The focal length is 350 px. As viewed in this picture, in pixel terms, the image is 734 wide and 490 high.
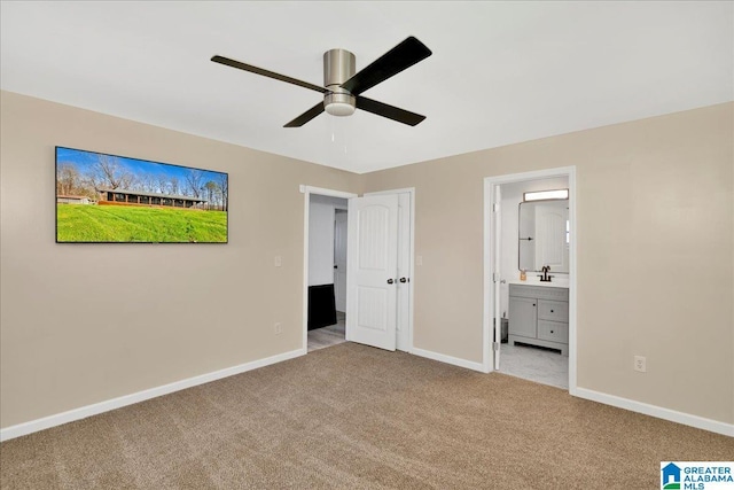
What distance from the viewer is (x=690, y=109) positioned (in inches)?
107

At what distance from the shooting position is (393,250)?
463 centimetres

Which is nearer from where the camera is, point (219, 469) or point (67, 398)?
point (219, 469)

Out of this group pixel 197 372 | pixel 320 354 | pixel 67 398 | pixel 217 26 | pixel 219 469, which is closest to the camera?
pixel 217 26

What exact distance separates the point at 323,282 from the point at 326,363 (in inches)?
90.6

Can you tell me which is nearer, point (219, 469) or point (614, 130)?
point (219, 469)

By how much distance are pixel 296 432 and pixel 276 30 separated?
255cm

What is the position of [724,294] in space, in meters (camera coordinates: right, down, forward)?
(2.63, 0.36, 2.59)

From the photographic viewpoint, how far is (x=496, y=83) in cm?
229

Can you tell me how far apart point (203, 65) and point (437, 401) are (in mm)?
3064

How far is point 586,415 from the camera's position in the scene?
282 centimetres

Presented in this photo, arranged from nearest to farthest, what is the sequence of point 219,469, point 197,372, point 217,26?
point 217,26, point 219,469, point 197,372

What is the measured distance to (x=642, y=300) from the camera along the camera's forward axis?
290cm

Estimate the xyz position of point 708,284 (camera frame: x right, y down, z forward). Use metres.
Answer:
(2.56, 0.29, 2.64)

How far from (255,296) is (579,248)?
129 inches

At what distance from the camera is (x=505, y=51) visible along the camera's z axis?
1.92m

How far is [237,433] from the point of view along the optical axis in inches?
99.3

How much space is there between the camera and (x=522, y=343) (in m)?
4.91

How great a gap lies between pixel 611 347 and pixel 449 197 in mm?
2151

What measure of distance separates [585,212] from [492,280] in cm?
113

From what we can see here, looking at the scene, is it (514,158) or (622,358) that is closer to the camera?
(622,358)

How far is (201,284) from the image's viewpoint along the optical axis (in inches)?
136

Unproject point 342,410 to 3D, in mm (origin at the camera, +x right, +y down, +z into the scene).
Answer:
(-202, 1355, 2889)
